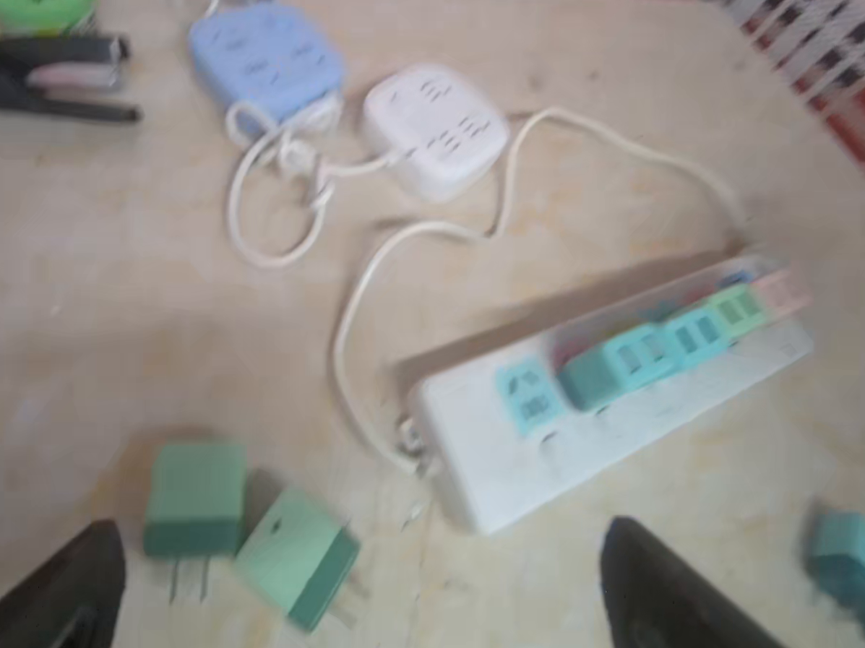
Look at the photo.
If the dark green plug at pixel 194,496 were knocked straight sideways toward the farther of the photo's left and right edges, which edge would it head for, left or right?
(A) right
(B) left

A

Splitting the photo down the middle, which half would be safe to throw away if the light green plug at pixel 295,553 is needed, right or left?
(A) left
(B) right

B

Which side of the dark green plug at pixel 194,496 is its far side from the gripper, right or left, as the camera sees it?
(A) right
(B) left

B

